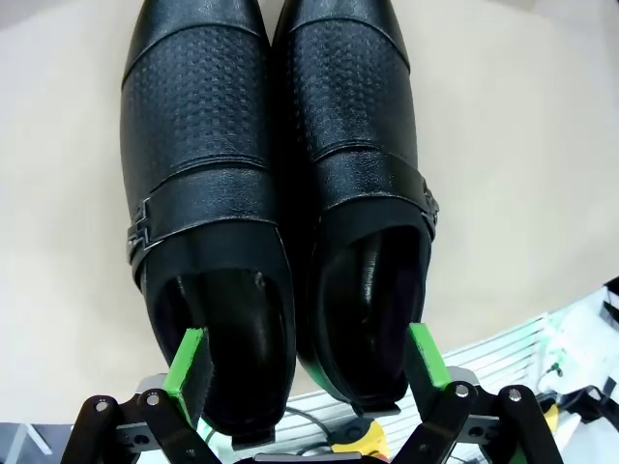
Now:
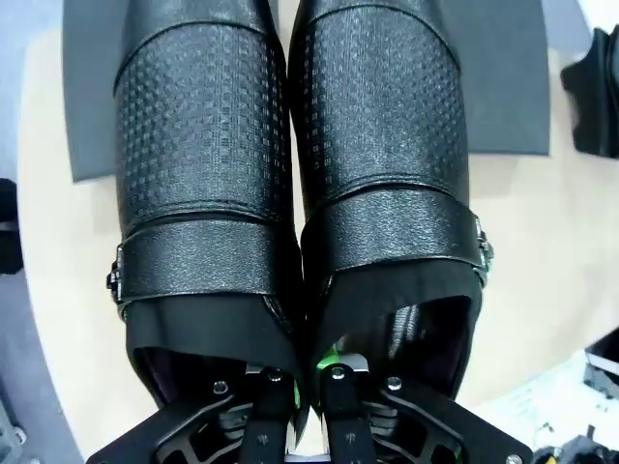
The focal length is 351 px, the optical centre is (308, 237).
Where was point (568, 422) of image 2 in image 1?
[581, 369]
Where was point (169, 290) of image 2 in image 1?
moved
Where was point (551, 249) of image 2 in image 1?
[595, 118]
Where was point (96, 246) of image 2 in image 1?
out of view
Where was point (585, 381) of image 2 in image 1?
[602, 317]
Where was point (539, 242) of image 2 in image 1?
[579, 99]
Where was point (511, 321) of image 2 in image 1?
[537, 214]
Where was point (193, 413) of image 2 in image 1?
on the gripper
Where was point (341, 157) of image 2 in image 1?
moved
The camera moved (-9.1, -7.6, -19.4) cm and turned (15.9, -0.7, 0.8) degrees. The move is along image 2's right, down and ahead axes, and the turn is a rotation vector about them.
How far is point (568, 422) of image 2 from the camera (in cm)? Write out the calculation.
Same point in image 1: (581, 369)
Lens distortion: too large to triangulate
Estimated depth ≈ 59.6 cm
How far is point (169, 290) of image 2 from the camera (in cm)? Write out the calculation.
Same point in image 1: it moved, so can't triangulate
Estimated depth ≈ 9.3 cm
